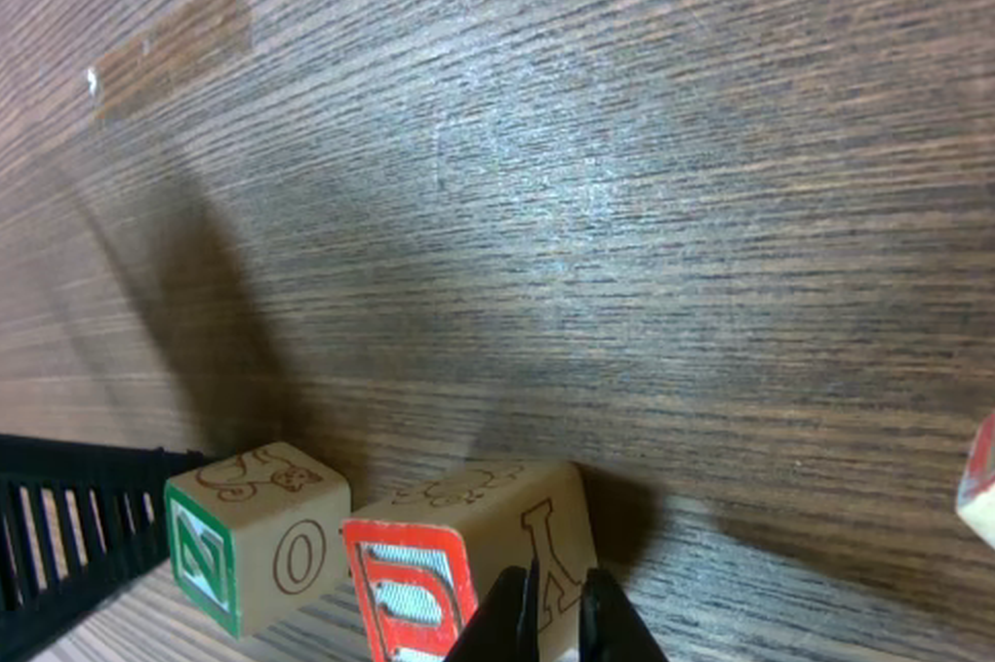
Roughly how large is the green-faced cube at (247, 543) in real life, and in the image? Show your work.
True size ≈ 4.4 cm
Edge pixels: (174, 569), (350, 508)
Size in pixels = √((350 - 174)² + (569 - 508)²) = 186 px
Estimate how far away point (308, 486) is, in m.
0.15
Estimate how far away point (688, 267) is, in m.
0.10
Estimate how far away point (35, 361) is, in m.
0.28
